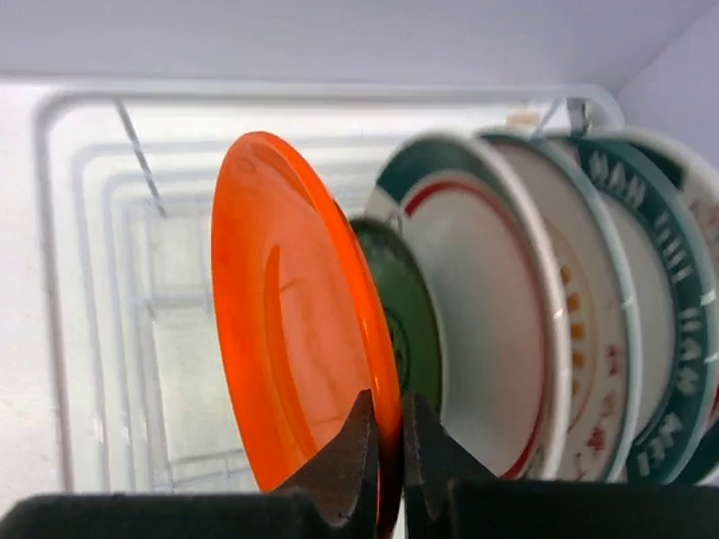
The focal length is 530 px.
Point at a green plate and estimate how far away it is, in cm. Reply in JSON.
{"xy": [407, 305], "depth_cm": 25.8}
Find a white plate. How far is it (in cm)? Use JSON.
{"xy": [467, 218], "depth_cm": 24.4}
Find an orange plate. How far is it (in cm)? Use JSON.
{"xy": [303, 331], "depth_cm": 20.1}
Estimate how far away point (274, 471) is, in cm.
22.1
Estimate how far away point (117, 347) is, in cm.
32.3
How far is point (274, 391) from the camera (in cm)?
22.6
